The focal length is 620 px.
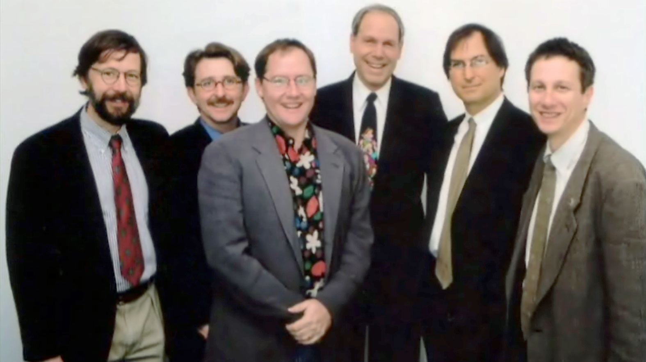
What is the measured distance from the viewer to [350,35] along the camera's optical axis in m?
2.05

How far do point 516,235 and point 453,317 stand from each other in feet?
1.13

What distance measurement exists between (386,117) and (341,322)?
0.66 meters

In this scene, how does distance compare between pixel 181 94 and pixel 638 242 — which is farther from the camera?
pixel 181 94

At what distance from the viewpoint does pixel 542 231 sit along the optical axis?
1.70 m

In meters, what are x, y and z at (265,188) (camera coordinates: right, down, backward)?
(-0.15, 0.02, -1.65)

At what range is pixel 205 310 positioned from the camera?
188cm

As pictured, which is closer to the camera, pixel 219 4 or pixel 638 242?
pixel 638 242

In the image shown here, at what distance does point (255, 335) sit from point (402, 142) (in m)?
0.76

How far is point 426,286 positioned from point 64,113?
4.30ft

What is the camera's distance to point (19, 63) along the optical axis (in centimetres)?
205

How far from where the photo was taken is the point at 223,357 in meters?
1.74

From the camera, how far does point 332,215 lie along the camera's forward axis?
1710 millimetres

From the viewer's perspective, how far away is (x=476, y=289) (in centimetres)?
192

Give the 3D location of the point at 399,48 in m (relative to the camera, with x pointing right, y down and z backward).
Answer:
(0.25, -0.43, -2.02)

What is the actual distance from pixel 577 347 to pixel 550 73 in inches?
28.9

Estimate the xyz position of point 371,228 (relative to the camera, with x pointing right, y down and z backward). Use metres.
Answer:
(0.15, 0.15, -1.89)

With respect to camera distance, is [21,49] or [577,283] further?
[21,49]

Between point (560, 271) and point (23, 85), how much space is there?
1753 mm

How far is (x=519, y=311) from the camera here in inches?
70.6

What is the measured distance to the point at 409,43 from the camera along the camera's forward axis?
204cm
